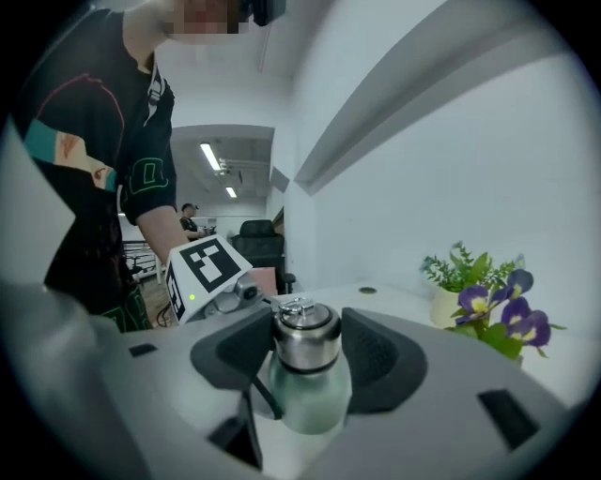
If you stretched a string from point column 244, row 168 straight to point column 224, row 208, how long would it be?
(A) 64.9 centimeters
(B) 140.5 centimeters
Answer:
B
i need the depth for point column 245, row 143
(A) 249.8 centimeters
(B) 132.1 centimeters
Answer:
A
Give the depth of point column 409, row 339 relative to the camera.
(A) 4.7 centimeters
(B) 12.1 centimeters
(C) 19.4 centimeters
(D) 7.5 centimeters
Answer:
A
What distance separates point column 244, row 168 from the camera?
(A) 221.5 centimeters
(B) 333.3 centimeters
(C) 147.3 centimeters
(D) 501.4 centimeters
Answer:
B
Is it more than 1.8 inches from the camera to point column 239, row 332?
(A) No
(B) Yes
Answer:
B
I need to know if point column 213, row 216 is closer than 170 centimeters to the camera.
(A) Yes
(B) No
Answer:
B
